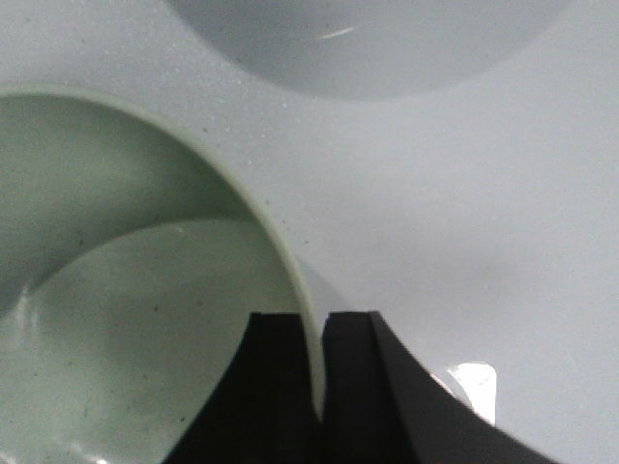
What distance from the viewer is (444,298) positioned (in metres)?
0.163

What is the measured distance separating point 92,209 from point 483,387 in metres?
0.142

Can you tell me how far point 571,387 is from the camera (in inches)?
6.30

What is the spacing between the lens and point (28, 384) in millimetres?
159

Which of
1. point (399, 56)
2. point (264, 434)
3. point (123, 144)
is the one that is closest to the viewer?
point (264, 434)

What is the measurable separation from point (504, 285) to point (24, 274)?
0.161 m

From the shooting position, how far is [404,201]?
0.539 feet

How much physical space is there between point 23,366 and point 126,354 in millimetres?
34

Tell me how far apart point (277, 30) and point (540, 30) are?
0.294ft

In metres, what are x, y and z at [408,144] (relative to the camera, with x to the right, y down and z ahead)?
(0.035, -0.026, 0.165)

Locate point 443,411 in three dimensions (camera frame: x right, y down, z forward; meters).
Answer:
(0.021, 0.030, 0.075)

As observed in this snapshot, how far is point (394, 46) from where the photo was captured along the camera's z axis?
0.166 meters

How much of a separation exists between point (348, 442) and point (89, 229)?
12.1 cm

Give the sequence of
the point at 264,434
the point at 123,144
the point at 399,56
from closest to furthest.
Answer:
1. the point at 264,434
2. the point at 123,144
3. the point at 399,56

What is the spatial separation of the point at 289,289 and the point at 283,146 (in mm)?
50

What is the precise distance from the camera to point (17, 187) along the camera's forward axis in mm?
142

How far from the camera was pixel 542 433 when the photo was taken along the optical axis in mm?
160

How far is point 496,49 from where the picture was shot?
0.164 m

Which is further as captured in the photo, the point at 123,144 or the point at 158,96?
the point at 158,96

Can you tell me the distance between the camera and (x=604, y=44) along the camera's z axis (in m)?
0.162

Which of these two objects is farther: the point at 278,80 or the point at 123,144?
the point at 278,80

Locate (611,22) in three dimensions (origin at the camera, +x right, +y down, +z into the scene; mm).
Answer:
(103, -67, 162)

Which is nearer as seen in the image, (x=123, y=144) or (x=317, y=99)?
(x=123, y=144)
